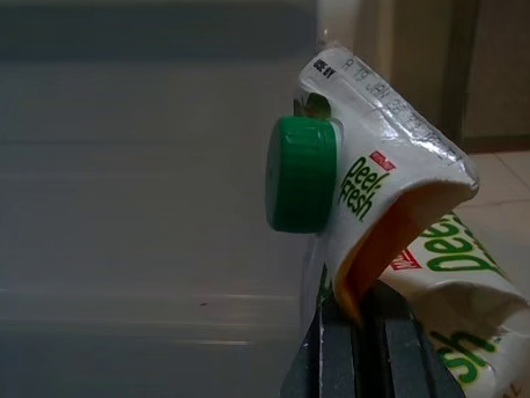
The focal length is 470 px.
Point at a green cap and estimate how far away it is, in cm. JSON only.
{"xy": [301, 157], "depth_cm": 9.9}
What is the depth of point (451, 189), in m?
0.08
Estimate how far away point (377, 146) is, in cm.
9.3
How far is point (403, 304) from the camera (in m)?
0.09
